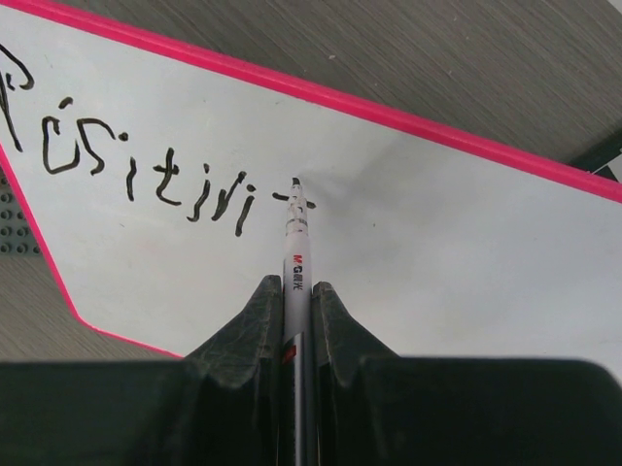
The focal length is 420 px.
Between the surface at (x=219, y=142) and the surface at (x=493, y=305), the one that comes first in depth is the surface at (x=219, y=142).
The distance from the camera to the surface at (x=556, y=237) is 183 millimetres.
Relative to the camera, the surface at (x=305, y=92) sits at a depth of 159 millimetres.
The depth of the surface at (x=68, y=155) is 216 millimetres.
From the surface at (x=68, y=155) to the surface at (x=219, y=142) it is 89 millimetres.
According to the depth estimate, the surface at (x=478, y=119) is 396 millimetres from the camera.
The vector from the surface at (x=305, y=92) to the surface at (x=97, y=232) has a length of 173 millimetres.
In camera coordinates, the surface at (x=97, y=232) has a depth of 259 millimetres.
